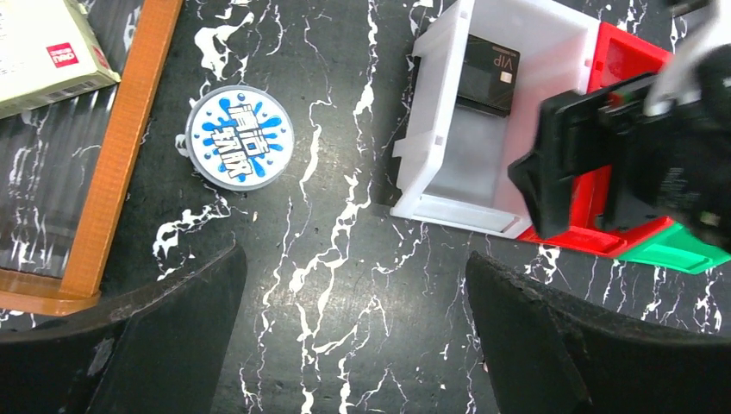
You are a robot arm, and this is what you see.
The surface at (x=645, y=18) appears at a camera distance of 0.40 metres.
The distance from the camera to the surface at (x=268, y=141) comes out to 0.23 metres.
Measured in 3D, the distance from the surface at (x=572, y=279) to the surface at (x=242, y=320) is 0.34 metres.
